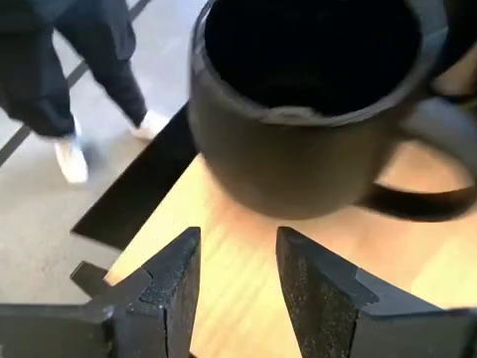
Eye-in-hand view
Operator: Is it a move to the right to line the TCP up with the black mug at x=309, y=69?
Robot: yes
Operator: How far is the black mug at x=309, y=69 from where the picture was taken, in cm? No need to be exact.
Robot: 16
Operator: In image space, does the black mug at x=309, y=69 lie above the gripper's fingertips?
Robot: yes
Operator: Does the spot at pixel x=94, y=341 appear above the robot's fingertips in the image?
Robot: no
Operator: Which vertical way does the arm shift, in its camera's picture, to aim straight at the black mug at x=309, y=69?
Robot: up
